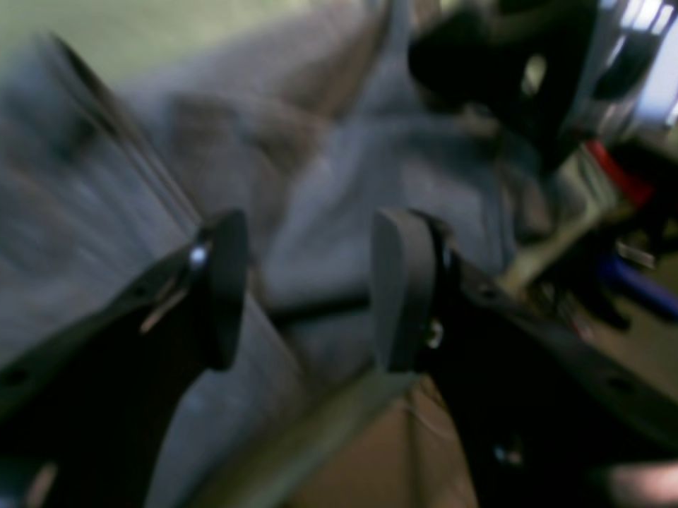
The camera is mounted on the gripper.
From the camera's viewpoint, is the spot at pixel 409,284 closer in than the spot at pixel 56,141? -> yes
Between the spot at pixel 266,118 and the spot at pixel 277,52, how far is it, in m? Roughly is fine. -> 0.03 meters
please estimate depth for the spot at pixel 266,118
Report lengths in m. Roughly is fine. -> 0.17 meters
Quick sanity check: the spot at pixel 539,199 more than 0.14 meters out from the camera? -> yes
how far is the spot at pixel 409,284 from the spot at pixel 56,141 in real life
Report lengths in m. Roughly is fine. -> 0.15 meters
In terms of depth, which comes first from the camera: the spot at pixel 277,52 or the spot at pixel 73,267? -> the spot at pixel 73,267
